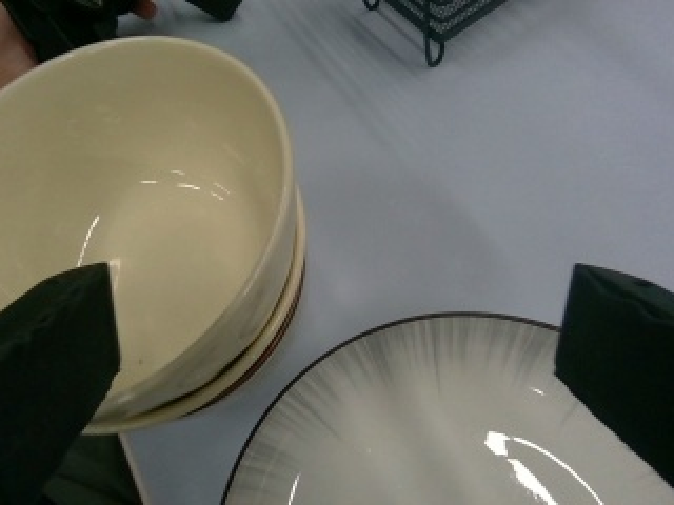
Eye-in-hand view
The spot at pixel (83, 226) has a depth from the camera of 7 inches.
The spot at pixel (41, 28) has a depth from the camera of 8 inches.
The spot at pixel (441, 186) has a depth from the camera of 10 inches.
